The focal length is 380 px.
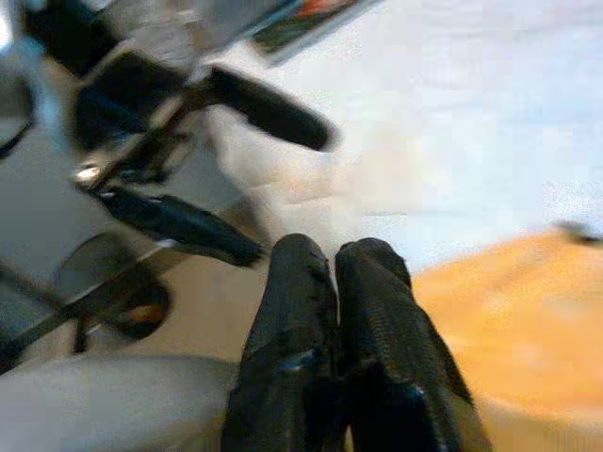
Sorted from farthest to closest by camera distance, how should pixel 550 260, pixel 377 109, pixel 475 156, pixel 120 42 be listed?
pixel 377 109, pixel 475 156, pixel 550 260, pixel 120 42

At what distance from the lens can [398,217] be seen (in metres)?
0.257

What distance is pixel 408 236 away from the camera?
0.803ft

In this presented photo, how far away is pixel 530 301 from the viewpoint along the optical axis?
0.187 meters

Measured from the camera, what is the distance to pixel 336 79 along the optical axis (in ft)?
1.324

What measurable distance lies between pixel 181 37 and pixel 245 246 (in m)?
0.097

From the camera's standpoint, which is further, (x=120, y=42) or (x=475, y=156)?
(x=475, y=156)

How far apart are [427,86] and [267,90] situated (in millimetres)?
188

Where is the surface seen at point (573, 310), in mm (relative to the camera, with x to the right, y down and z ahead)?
(125, 40, 176)

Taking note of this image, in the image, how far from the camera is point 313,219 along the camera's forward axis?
0.310m

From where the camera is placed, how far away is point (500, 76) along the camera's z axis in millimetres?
300

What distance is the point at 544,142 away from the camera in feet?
0.795

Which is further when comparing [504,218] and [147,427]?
[147,427]

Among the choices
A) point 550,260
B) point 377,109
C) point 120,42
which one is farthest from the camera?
point 377,109

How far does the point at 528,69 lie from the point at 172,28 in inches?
10.39

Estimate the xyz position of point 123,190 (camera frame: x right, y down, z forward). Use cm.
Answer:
(-8.1, -1.5, 17.3)

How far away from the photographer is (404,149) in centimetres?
29.2

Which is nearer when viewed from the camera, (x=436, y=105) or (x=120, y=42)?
(x=120, y=42)

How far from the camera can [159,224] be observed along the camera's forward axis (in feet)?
0.545

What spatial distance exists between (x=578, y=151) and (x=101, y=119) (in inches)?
10.22

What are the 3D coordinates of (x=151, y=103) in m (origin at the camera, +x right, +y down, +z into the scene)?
(-0.067, -0.053, 0.169)

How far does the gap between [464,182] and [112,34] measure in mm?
211

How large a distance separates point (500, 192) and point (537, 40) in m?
0.168
